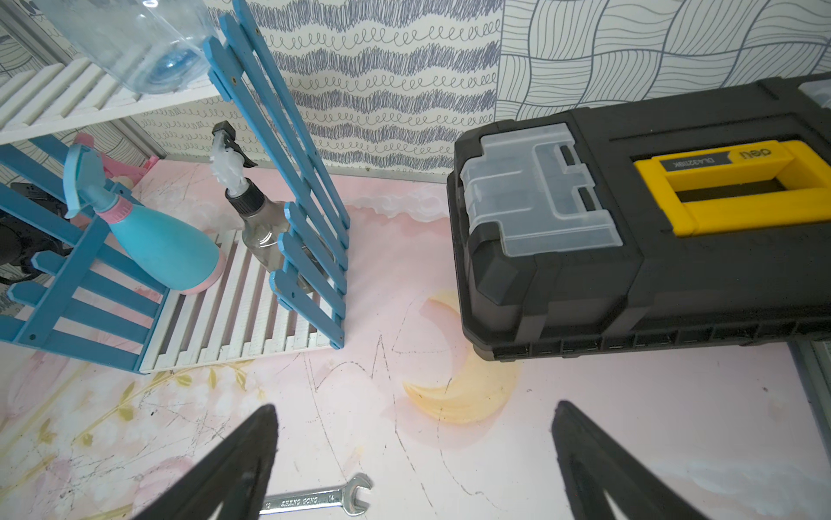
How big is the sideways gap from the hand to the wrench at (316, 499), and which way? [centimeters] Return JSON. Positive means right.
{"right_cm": -10.2}

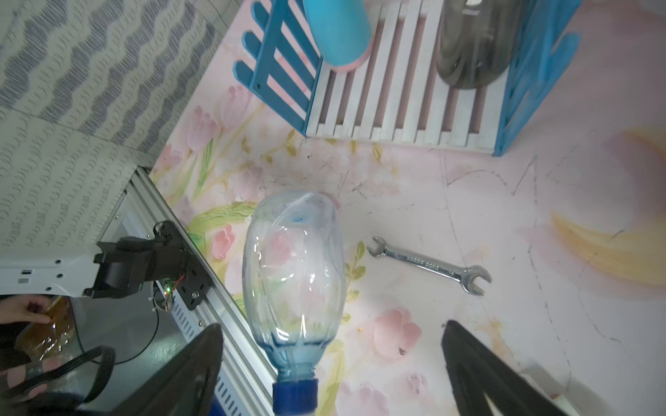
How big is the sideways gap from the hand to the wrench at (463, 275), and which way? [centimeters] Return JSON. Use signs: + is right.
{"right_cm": 16.4}

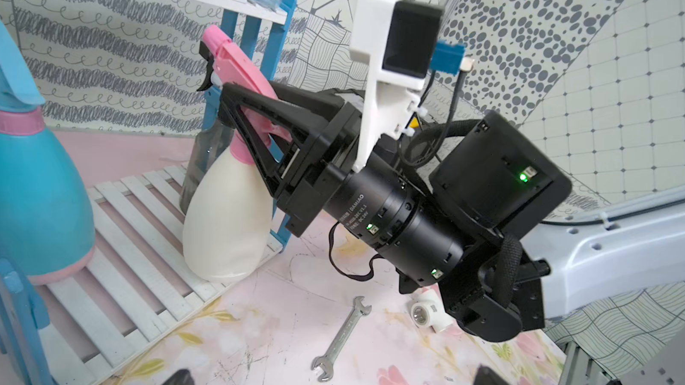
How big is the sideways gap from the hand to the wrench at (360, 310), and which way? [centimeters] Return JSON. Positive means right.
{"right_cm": 4.1}

